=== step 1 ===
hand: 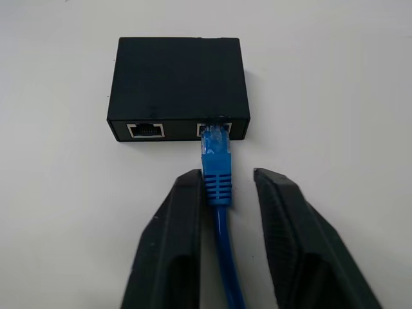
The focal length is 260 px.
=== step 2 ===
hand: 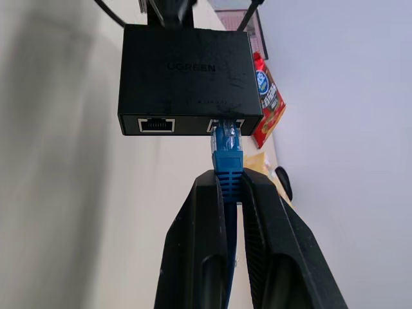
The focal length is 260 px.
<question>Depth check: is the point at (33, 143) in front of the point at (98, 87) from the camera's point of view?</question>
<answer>Yes</answer>
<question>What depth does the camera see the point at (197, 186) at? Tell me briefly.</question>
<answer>The camera is 8.2 cm from the point at (197, 186).</answer>
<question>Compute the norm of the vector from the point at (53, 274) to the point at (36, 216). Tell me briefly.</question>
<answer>Close to 3.7 cm.</answer>
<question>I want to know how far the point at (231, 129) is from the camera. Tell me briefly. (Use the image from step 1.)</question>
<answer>The depth is 10.5 cm.</answer>
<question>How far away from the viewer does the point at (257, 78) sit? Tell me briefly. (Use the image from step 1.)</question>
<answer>Maybe 13.1 cm.</answer>
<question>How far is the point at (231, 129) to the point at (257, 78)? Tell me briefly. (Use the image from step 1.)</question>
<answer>It's about 4.2 cm.</answer>
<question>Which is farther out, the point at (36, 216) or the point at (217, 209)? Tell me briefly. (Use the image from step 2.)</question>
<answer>The point at (36, 216) is deeper.</answer>
